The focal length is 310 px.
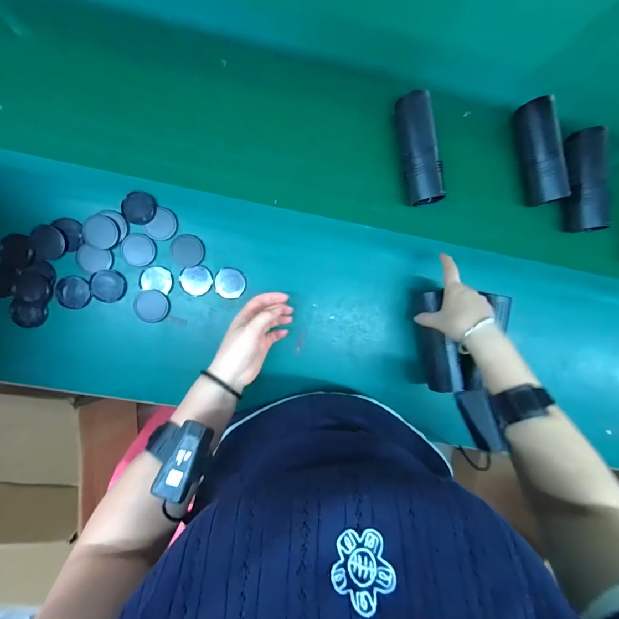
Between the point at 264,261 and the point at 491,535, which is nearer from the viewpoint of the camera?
the point at 491,535

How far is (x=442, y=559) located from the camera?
17.8cm

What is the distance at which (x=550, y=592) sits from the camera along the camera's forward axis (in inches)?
6.60

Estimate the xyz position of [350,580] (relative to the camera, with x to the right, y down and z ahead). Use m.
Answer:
(0.023, 0.149, 0.173)

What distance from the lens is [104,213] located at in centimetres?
48.1

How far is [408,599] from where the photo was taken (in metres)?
0.17

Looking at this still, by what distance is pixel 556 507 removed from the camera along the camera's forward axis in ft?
1.05

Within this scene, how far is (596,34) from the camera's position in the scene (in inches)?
46.65

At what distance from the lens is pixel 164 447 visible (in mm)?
332

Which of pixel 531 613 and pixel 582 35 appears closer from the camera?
pixel 531 613

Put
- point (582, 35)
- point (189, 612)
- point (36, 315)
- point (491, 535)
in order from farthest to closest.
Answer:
point (582, 35) > point (36, 315) > point (491, 535) > point (189, 612)

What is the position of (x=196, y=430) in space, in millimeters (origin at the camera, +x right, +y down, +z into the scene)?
(-112, 120, 311)

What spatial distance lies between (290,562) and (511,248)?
2.141ft

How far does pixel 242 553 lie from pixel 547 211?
0.70m

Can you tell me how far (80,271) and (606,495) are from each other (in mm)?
707

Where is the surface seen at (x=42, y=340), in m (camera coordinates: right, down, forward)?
(-0.410, 0.048, 0.484)

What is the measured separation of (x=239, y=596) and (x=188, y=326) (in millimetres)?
399

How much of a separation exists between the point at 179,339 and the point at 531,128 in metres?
0.67

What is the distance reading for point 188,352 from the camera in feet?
1.66

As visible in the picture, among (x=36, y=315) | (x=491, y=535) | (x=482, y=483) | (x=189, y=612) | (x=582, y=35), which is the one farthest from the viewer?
(x=582, y=35)

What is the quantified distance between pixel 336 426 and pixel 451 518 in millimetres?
178

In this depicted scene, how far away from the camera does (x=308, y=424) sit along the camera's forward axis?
0.36 m

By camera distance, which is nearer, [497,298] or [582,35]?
[497,298]
